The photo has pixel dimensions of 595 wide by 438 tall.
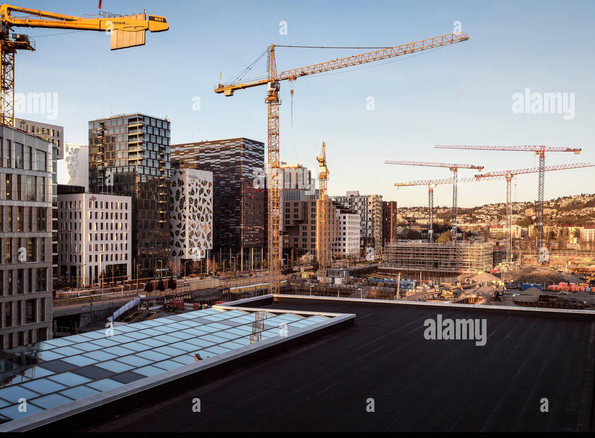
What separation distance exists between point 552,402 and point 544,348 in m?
5.07

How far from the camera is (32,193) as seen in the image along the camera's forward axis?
113 ft

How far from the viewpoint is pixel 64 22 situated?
4966 cm

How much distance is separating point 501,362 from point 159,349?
30.0 ft

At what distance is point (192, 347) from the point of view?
40.4ft

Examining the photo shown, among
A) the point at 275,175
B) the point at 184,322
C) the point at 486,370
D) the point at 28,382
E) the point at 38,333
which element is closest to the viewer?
the point at 28,382

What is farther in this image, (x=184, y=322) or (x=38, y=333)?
(x=38, y=333)

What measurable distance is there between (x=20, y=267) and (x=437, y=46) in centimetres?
5724

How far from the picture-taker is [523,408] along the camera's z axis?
936 cm

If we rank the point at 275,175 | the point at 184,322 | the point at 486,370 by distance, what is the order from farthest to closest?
the point at 275,175 → the point at 184,322 → the point at 486,370

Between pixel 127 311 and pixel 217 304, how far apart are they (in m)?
38.6

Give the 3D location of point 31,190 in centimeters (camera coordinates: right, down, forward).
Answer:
(-2028, -216, 3427)

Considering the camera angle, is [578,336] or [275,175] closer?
[578,336]

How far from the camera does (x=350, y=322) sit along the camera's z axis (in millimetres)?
17591

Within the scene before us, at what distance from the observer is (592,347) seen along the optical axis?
14.4 m

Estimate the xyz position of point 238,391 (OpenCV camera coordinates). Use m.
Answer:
(-1.27, 3.70, 9.93)

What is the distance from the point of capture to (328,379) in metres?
10.9

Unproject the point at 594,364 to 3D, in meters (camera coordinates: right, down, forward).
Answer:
(8.00, 3.91, 12.73)

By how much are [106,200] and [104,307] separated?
25640 millimetres

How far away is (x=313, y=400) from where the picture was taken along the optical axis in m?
9.46

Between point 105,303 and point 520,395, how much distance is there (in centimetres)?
5645

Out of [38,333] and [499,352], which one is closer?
[499,352]

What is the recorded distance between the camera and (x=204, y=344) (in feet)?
41.7
